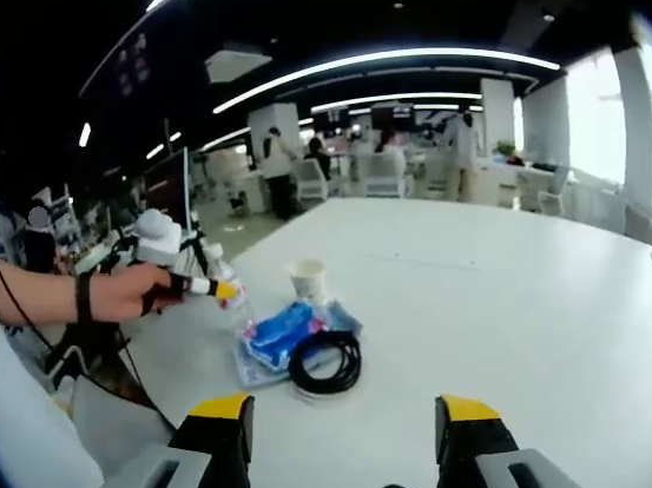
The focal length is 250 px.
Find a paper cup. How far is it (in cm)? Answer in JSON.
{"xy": [307, 271], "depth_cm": 48.8}
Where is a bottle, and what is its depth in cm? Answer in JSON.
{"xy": [241, 321], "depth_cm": 46.7}
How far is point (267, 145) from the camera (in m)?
2.900
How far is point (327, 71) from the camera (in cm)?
374.6
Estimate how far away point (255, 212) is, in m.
4.050
